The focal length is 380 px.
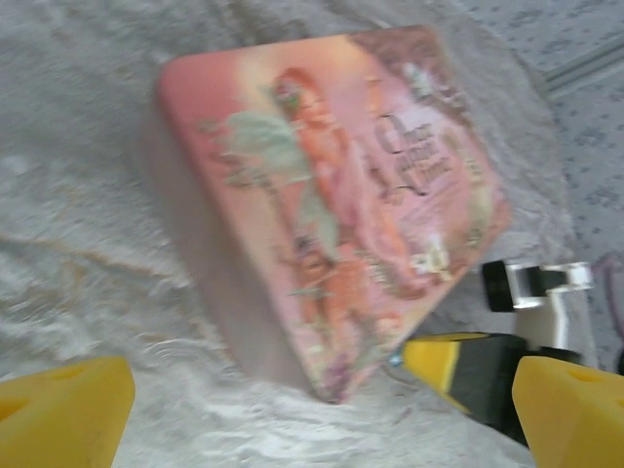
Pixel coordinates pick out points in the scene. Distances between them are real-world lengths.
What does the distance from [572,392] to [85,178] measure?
23.0cm

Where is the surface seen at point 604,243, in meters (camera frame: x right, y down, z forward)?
(0.505, 0.016, 0.648)

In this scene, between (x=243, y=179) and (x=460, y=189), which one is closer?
(x=243, y=179)

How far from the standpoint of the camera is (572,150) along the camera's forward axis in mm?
708

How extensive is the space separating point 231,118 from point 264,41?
0.17 metres

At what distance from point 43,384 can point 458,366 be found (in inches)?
9.35

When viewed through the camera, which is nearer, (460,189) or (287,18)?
(460,189)

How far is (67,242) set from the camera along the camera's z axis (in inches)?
7.83

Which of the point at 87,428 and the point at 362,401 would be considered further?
the point at 362,401

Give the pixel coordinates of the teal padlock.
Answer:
(396,359)

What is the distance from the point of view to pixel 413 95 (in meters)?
0.26

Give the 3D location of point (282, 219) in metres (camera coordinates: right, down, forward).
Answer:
(-0.013, -0.007, 0.181)

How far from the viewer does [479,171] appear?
11.76 inches

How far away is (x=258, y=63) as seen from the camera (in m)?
0.19

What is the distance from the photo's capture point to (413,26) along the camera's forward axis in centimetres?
28.4

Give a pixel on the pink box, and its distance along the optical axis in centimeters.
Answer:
[331,185], 20.2 centimeters

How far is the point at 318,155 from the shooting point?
200 mm

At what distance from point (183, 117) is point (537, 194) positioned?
576 mm

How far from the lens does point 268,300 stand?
0.17 m
